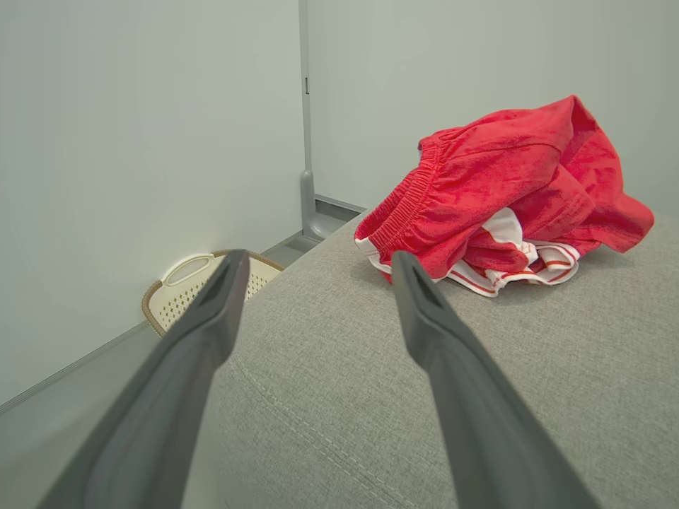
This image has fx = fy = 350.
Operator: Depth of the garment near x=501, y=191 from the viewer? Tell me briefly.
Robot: Looks like 27.7 centimetres.
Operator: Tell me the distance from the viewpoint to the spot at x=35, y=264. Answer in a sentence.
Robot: It's about 47.1 centimetres away.
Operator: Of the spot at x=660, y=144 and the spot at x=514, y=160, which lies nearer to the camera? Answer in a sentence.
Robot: The spot at x=514, y=160 is the nearer one.
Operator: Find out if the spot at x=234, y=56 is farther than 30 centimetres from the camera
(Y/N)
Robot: Y
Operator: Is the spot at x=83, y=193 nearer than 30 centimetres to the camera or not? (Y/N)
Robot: N
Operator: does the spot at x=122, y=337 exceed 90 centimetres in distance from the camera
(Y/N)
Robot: N
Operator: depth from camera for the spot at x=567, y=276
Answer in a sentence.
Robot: Its depth is about 31.1 centimetres.
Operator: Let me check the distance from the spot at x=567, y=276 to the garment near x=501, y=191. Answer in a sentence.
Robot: My estimate is 10.4 centimetres.
